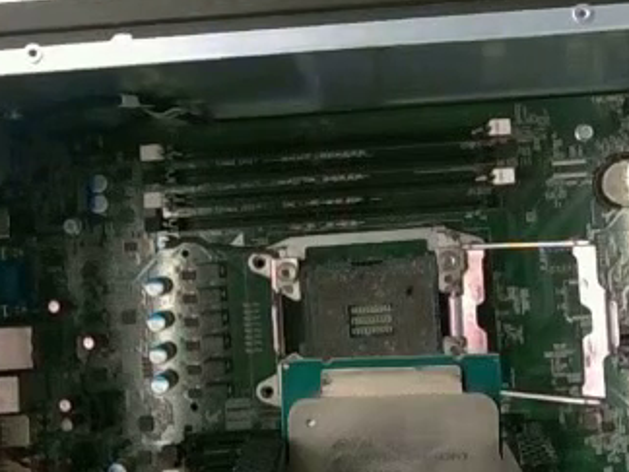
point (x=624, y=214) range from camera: 0.330 m
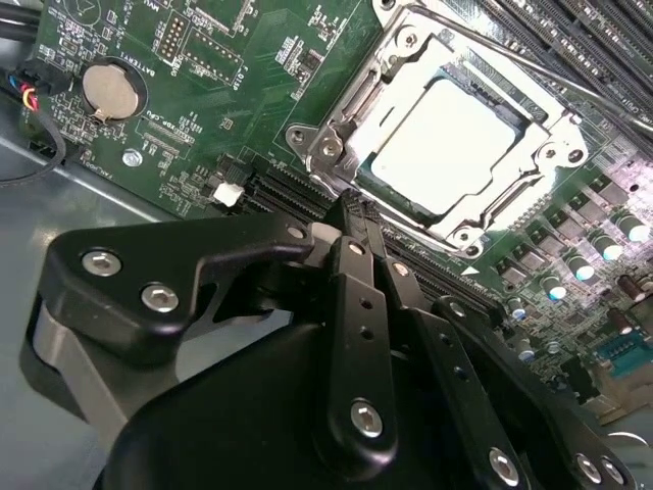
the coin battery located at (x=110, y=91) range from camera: 0.146 m
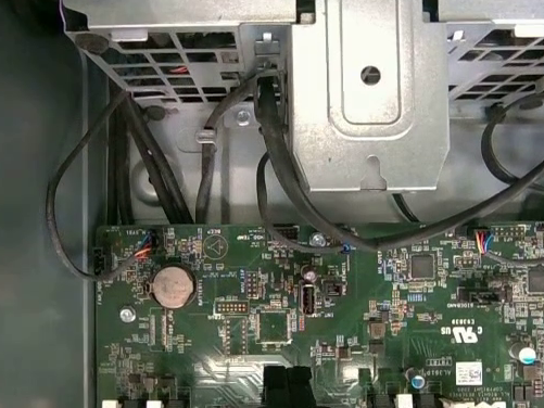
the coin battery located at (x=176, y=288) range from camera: 0.205 m
